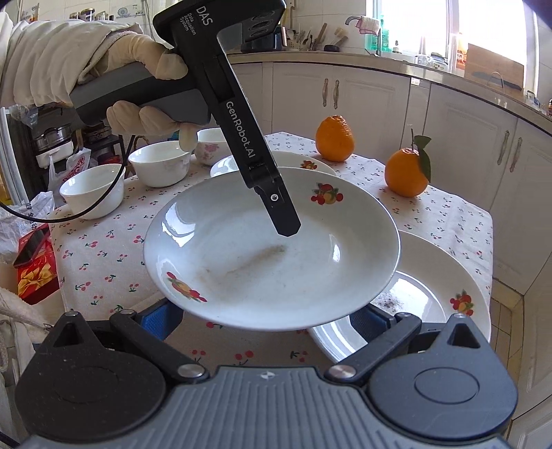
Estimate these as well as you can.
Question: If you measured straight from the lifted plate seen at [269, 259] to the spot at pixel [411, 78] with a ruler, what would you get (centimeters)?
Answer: 104.2

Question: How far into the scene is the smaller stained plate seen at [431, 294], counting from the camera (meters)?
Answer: 0.214

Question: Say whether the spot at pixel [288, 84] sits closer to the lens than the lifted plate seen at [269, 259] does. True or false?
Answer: false

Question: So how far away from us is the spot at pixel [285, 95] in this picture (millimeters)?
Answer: 1226

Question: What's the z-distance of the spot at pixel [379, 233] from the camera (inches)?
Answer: 6.4

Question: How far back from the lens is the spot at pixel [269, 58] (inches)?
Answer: 44.7

